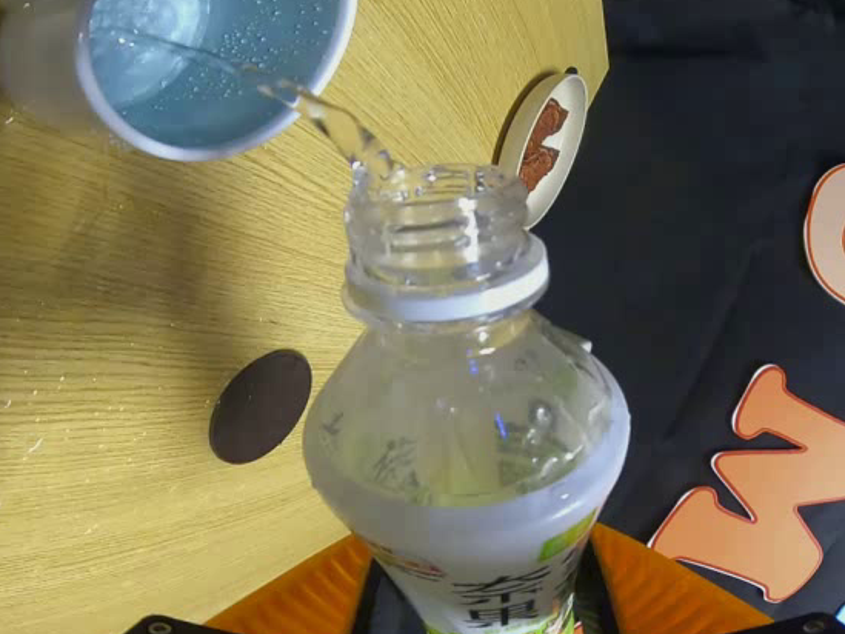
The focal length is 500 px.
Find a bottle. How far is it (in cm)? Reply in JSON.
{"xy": [468, 417], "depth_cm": 8.2}
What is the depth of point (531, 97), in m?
0.485
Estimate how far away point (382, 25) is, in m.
0.280
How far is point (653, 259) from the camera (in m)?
0.676
